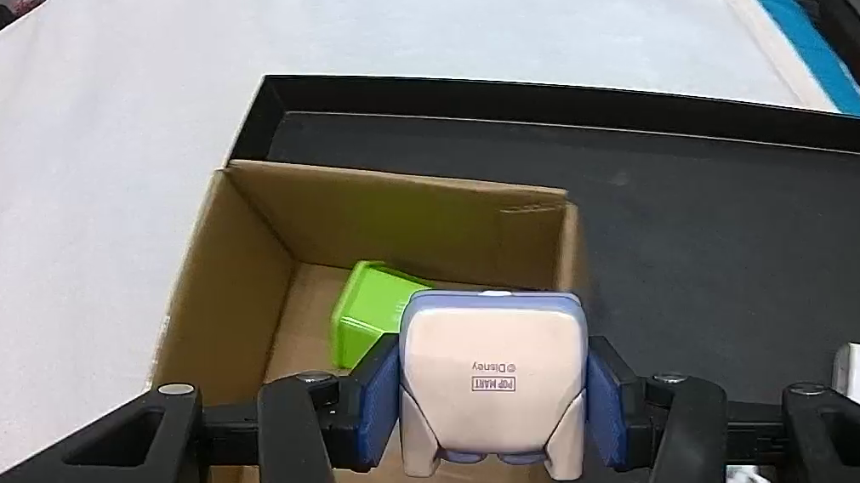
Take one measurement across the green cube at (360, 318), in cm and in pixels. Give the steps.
True span ≈ 5.1 cm
Opposite edges: (331, 359), (397, 270)
Apparent span = √((397 − 331)² + (359 − 270)²) = 111 px
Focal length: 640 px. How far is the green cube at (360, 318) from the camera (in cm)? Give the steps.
Distance from the camera = focal length × true span / apparent span = 640 × 5.1 / 111 = 29.4 cm
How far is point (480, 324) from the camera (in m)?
0.125
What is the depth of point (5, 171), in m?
0.419
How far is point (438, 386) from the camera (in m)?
0.124
